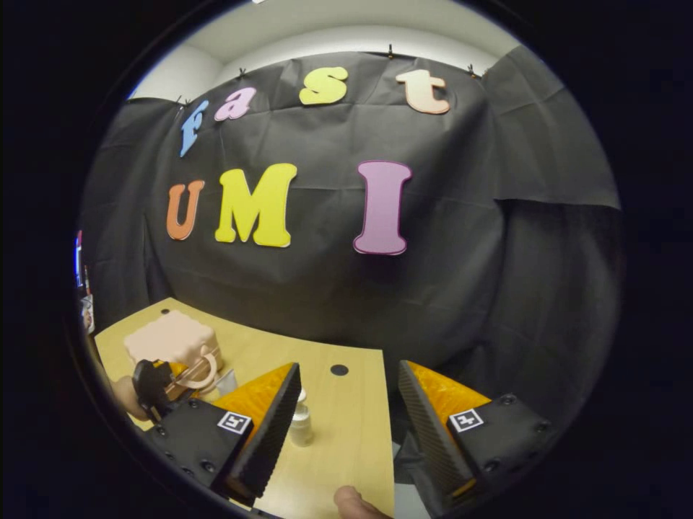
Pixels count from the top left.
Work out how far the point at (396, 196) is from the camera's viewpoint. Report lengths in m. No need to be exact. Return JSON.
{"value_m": 0.66}

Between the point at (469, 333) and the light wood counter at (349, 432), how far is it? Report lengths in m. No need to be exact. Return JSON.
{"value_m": 0.54}

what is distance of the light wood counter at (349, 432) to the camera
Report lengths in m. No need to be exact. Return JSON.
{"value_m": 0.38}

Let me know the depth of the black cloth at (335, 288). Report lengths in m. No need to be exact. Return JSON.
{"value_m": 0.74}

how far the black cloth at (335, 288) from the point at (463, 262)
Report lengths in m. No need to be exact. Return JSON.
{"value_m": 0.42}

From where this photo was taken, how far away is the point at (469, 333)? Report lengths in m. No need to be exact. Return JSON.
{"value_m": 0.70}

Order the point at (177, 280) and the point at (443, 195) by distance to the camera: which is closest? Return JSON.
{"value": "point at (443, 195)"}

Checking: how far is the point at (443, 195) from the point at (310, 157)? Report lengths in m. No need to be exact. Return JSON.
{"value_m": 0.44}

